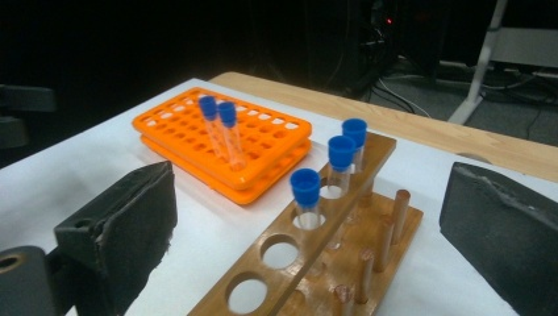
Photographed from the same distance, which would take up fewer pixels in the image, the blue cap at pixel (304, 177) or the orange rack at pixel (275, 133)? The blue cap.
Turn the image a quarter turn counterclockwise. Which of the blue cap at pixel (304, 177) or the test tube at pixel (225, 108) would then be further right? The blue cap.
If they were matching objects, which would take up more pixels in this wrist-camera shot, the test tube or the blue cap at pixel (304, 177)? The blue cap.
